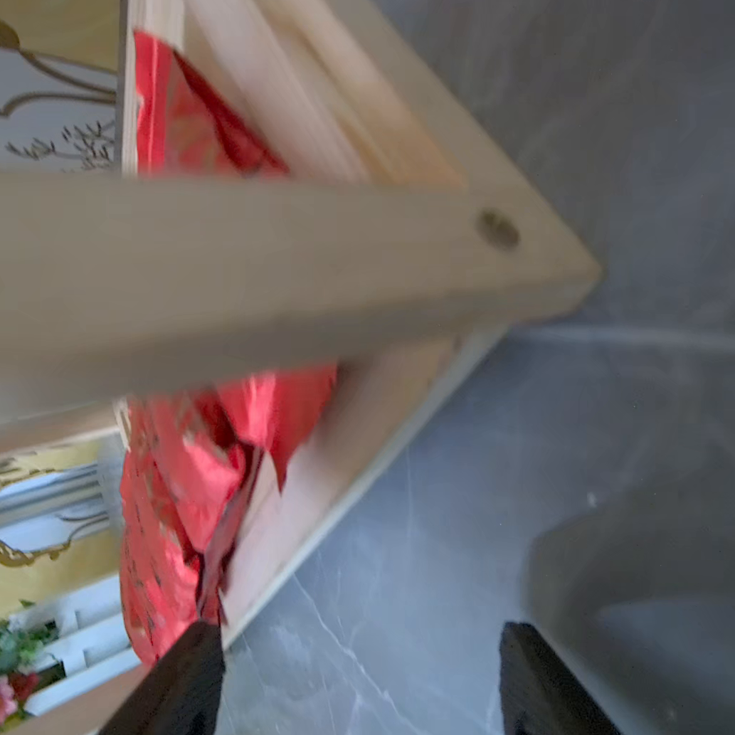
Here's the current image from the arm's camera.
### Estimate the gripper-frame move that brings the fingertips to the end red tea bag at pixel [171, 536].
Left 63 millimeters, down 34 millimeters, forward 63 millimeters

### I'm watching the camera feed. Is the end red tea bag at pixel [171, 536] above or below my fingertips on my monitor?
Above

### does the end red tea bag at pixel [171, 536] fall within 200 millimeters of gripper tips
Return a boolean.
True

